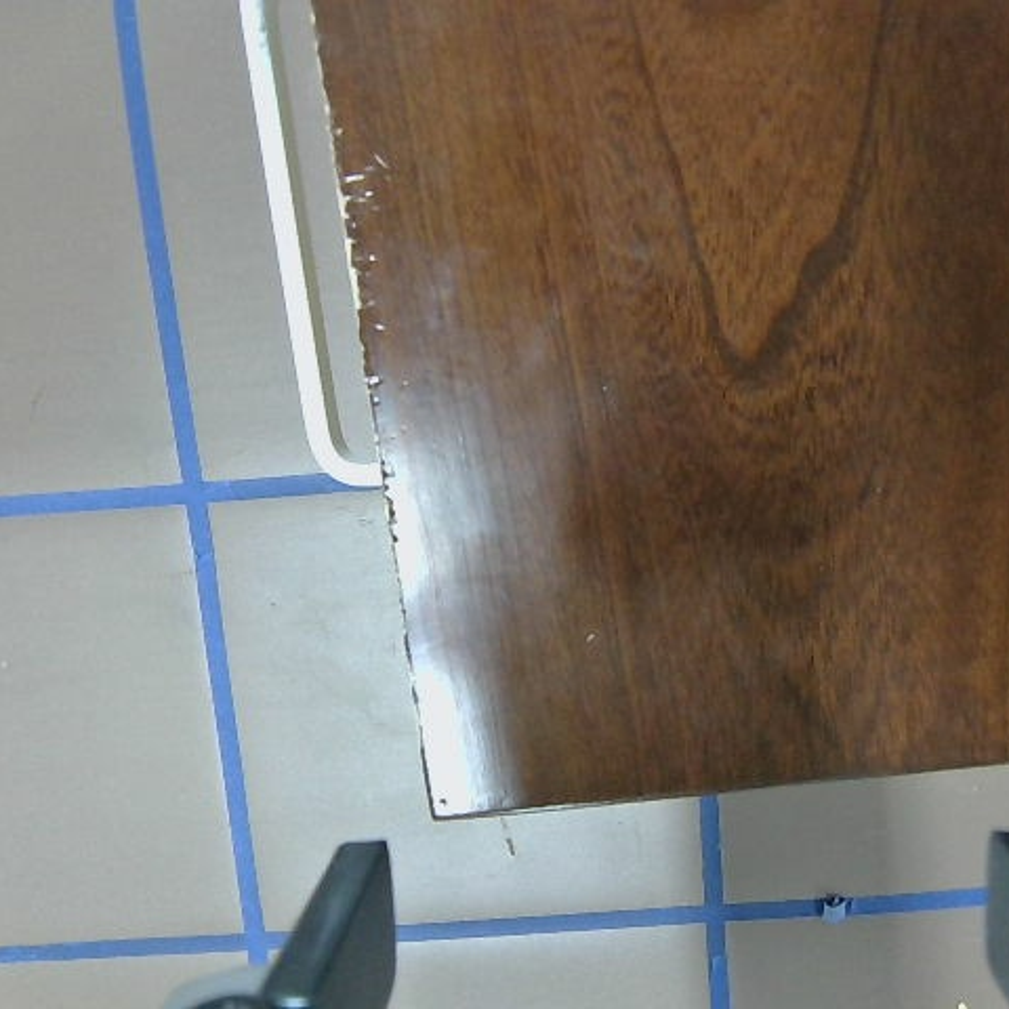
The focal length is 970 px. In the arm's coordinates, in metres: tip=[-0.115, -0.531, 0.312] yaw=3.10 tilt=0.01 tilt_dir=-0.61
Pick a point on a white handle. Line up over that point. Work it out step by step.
White handle: at (261, 47)
Where the gripper would land: (657, 675)
Gap right in the image ≈ -0.116 m
Gap up in the image ≈ 0.183 m
Image right, in the arm's axes = (cos(yaw), sin(yaw)) = (cos(3.10), sin(3.10)) = (-0.999, 0.042)
Image up, in the arm's axes = (-sin(yaw), cos(yaw)) = (-0.042, -0.999)
Move = gap right × image right + gap up × image up = -0.116 × (-0.999, 0.042) + 0.183 × (-0.042, -0.999) = (0.108, -0.188) m
New position = tip + move = (-0.115, -0.531) + (0.108, -0.188) = (-0.007, -0.719) m
Length of the move = √(0.108² + (-0.188)²) = 0.217 m
Lined up already (within 0.02 m)? 0.217 ≥ 0.02, so no
